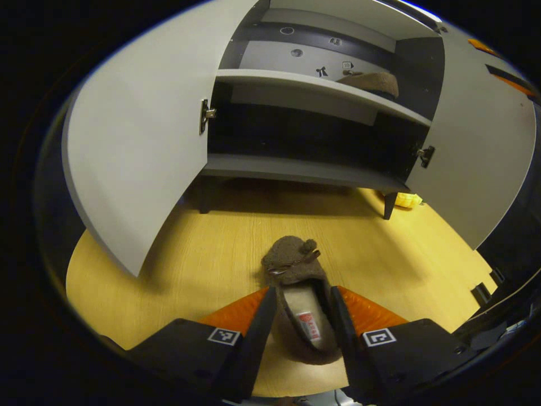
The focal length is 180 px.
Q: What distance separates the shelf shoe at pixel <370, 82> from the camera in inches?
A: 9.9
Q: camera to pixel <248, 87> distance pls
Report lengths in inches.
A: 16.2
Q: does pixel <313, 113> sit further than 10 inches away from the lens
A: yes
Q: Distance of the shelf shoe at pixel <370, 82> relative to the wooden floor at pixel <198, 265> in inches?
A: 20.0
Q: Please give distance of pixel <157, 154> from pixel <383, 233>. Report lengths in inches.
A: 17.7
